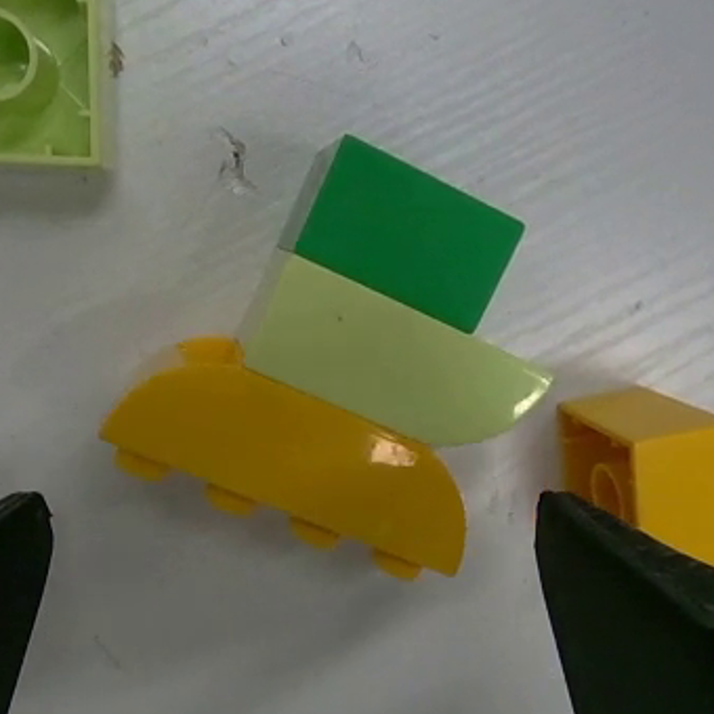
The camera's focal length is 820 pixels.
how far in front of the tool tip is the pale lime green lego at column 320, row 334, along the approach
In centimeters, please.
0.9 centimetres
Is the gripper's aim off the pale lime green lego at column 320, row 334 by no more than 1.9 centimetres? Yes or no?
no
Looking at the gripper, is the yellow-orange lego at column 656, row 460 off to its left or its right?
right
